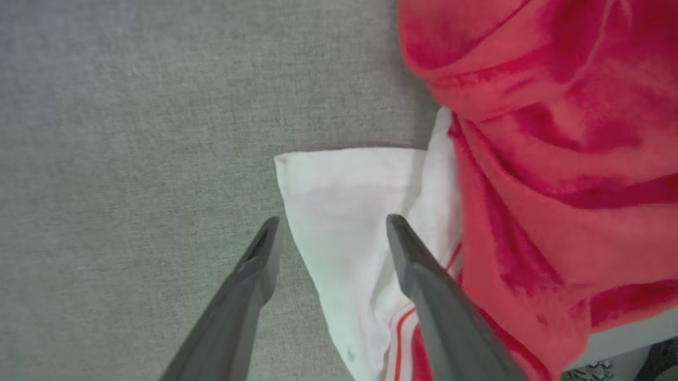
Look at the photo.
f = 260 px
Which object, the point at (162, 255) or the point at (252, 292), has more distance to the camera? Answer in JSON.
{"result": "point at (162, 255)"}
Can you estimate how far the point at (162, 255) is from the point at (186, 54), in inches? Answer in JSON.
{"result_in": 3.6}
camera to the point at (78, 102) distance pls
(Unit: inches) Answer in JSON.
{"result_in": 4.1}
How far apart are the point at (193, 141) and the point at (78, 102) in real space, point to point, in inches? Answer in JSON.
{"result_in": 2.0}
Estimate the distance from the camera to the point at (97, 241). (Unit: inches) Answer in JSON.
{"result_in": 4.6}
